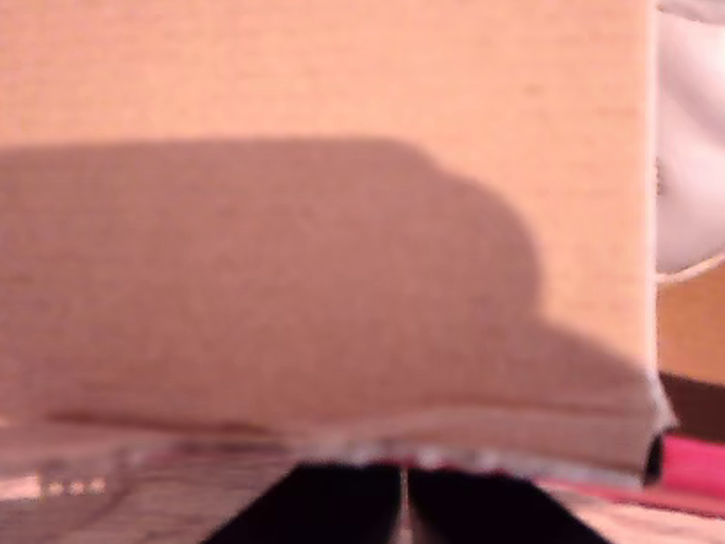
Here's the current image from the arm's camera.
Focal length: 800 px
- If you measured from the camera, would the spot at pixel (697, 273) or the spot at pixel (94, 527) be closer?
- The spot at pixel (94, 527).
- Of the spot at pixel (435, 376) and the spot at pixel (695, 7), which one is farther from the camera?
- The spot at pixel (695, 7).
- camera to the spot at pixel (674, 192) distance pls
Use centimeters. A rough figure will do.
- Roughly 18 centimetres.
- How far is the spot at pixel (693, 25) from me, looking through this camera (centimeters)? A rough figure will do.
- Roughly 16 centimetres.
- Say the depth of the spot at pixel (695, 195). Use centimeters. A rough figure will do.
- Roughly 17 centimetres.
